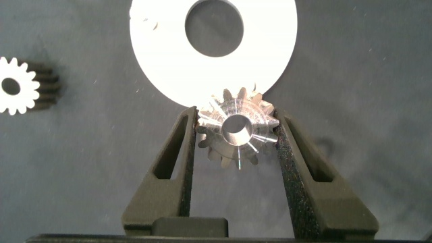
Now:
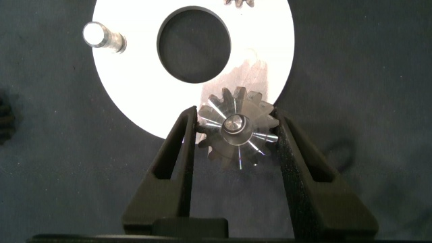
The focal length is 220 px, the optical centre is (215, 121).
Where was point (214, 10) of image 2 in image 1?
[231, 1]
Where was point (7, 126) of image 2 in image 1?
[54, 91]
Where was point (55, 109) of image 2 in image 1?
[95, 79]
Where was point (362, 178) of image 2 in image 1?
[353, 147]
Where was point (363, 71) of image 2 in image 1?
[353, 54]
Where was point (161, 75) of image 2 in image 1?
[186, 51]
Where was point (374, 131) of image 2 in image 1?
[363, 106]
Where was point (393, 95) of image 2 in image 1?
[378, 75]
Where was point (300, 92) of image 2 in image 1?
[300, 70]
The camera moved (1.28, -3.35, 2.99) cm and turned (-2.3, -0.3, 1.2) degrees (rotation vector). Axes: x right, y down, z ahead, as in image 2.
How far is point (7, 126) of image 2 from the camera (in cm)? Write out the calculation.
In image 1: (54, 91)
Lens distortion: small
Without the rotation = (54, 91) rotated by (2.3, 0.3, -1.2) degrees = (54, 85)
Shift in x = 54 - 7 = 47 px
Pixels from centre = 54 - 215 = -161 px
Depth = (focal length * move right - pixels from centre * move ahead) / shift = (220 * 1.28 - (-161) * 2.99) / 47 = (281.6 - (-481.39)) / 47 = 762.99 / 47 = 16.2 cm
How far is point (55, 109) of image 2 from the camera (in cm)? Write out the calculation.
In image 1: (95, 79)
Lens distortion: small
Without the rotation = (95, 79) rotated by (2.3, 0.3, -1.2) degrees = (95, 72)
Shift in x = 95 - 55 = 40 px
Pixels from centre = 95 - 215 = -120 px
Depth = (focal length * move right - pixels from centre * move ahead) / shift = (220 * 1.28 - (-120) * 2.99) / 40 = (281.6 - (-358.8)) / 40 = 640.4 / 40 = 16.0 cm
